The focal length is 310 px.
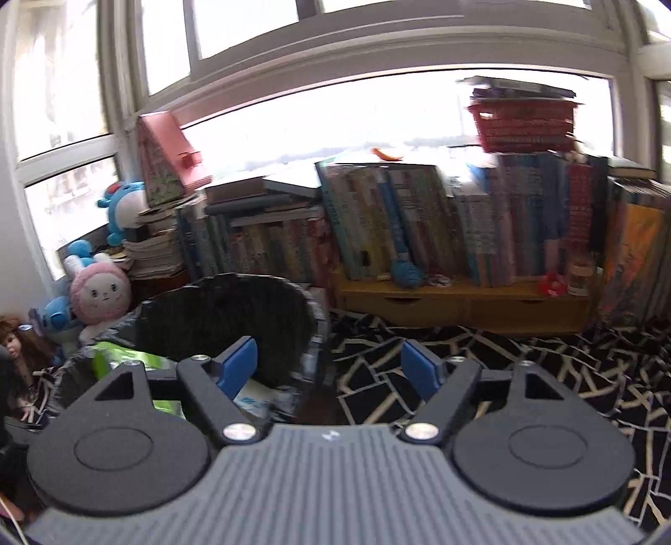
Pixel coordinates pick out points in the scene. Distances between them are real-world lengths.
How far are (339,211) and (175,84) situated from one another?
27.17 inches

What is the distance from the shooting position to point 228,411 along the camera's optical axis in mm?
63

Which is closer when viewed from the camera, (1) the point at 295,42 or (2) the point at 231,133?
(1) the point at 295,42

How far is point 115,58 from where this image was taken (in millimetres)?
689

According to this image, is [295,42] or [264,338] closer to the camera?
[264,338]

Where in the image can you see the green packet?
[122, 356]

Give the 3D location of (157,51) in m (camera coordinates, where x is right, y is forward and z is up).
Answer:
(-0.585, 0.730, 0.726)

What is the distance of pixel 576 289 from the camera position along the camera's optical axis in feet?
1.373

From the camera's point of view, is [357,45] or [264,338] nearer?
[264,338]

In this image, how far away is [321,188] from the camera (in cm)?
56.9

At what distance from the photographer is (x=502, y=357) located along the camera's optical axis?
0.443m

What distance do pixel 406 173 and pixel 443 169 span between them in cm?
6.7

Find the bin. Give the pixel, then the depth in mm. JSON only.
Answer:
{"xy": [227, 306], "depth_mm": 370}

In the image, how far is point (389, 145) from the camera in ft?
2.324

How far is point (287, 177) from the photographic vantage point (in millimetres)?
585

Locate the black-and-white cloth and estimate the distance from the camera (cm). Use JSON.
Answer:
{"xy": [545, 351], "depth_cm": 42.3}

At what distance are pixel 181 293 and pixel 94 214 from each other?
73.5cm

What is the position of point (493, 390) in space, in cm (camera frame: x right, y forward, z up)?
(4.7, 7.8, -3.5)

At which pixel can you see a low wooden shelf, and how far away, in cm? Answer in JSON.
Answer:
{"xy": [461, 302], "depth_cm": 52.3}

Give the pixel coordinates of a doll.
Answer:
(17,344)

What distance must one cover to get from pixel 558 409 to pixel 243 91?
2.633 ft

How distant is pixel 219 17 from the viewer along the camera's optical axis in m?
0.586
